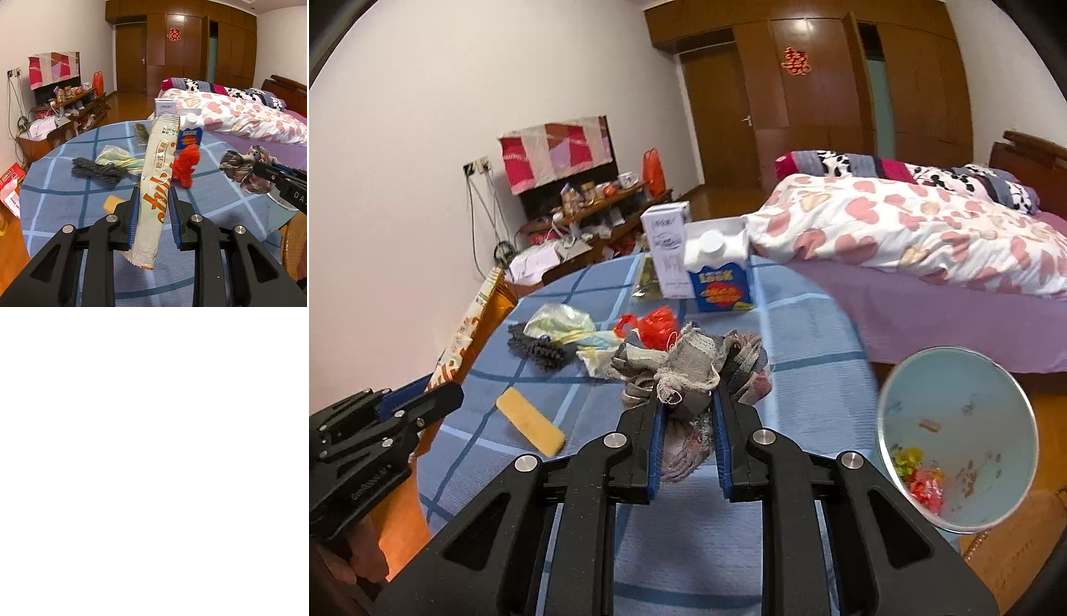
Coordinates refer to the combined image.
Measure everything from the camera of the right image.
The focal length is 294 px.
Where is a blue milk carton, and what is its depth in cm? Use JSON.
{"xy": [720, 280], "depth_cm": 34.4}
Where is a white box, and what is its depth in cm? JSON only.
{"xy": [669, 256], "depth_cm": 38.1}
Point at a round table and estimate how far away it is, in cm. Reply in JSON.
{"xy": [783, 332], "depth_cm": 30.6}
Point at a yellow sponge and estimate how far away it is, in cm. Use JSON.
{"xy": [531, 422], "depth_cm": 23.8}
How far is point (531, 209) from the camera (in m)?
1.443
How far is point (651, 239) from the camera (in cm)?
37.2
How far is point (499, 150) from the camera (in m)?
1.271
